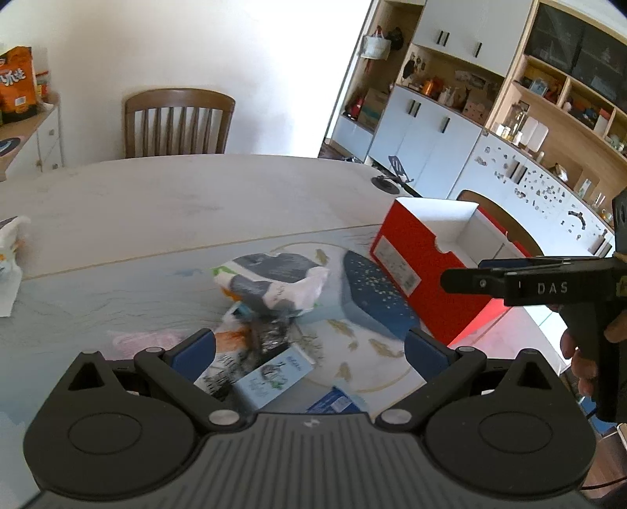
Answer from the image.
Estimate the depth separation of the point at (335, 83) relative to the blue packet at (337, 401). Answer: 1.021 m
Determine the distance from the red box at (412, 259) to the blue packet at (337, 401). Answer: 0.238 m
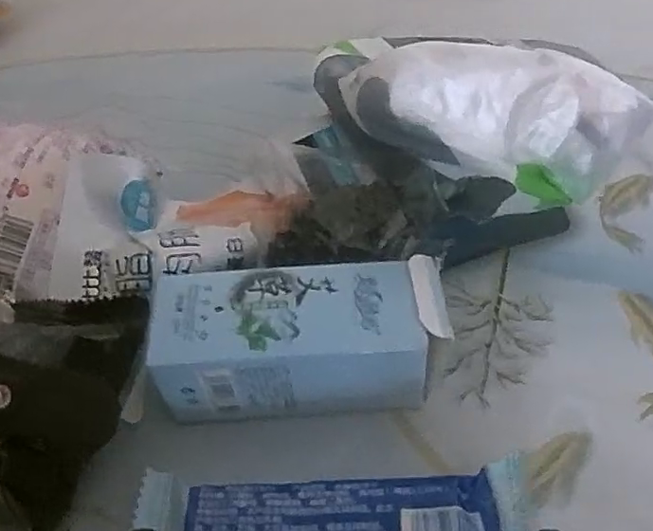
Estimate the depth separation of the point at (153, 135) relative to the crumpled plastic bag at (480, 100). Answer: 0.136 m
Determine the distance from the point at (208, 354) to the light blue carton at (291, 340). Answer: 0.021 m
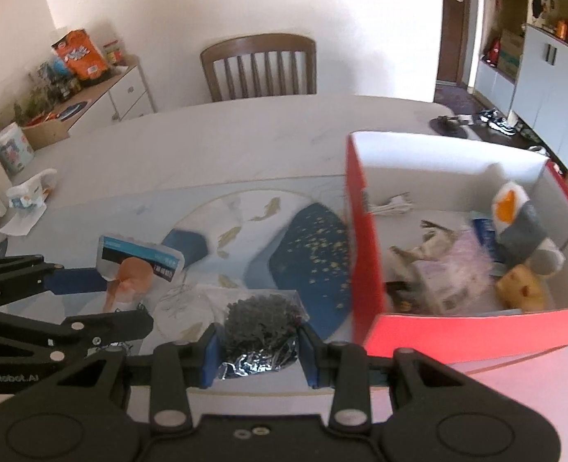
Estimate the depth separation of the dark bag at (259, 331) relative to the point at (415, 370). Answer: 0.060 m
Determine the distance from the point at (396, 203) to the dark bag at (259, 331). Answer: 0.282 m
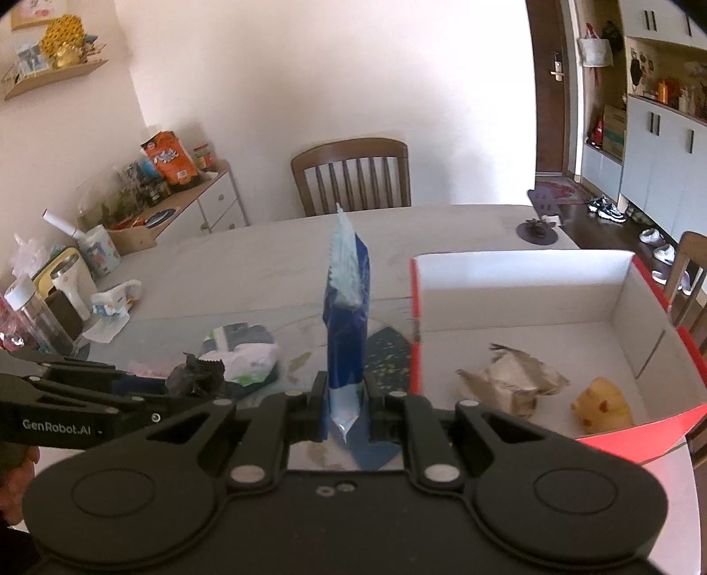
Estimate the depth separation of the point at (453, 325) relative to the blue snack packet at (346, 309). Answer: 0.292 m
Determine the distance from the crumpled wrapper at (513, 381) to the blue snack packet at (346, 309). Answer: 0.250 m
